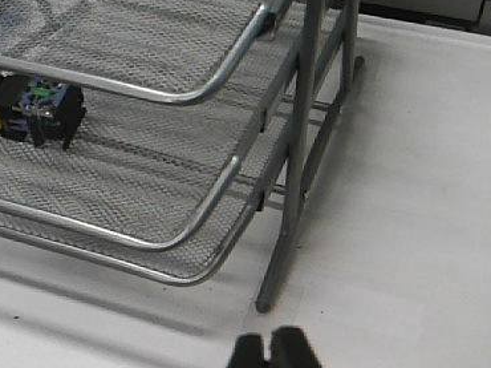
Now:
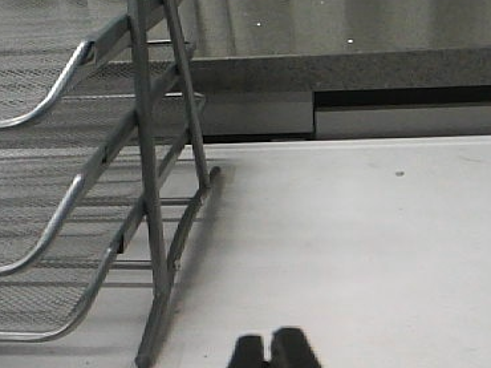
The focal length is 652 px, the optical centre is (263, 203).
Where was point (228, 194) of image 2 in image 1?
[368, 96]
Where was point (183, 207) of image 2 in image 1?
[322, 114]
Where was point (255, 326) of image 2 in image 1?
[375, 285]
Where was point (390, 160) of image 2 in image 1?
out of view
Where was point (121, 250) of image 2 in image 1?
[260, 207]
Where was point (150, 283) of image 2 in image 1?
[279, 208]
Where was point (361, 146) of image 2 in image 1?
out of view
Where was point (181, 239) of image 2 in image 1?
[315, 161]
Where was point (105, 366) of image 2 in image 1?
[226, 297]
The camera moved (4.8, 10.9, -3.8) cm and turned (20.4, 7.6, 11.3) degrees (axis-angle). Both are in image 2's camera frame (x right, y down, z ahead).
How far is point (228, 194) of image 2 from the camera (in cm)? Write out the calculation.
In image 1: (368, 96)
Lens distortion: small
Without the rotation = (368, 96) rotated by (-20.4, -7.6, -11.3) degrees = (281, 319)
Disparity in y = 319 - 194 = 125 px
Pixels from centre = 319 - 203 = 116 px
Depth = (focal length * move down - pixels from centre * move ahead) / disparity = (652 * 10.9 - 116 * (-3.8)) / 125 = (7106.8 - (-440.8)) / 125 = 7547.6 / 125 = 60.4 cm
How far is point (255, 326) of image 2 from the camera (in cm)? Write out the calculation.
In image 1: (375, 285)
Lens distortion: small
Without the rotation = (375, 285) rotated by (-20.4, -7.6, -11.3) degrees = (334, 520)
Disparity in y = 520 - 326 = 194 px
Pixels from centre = 520 - 203 = 317 px
Depth = (focal length * move down - pixels from centre * move ahead) / disparity = (652 * 10.9 - 317 * (-3.8)) / 194 = (7106.8 - (-1204.6)) / 194 = 8311.4 / 194 = 42.8 cm
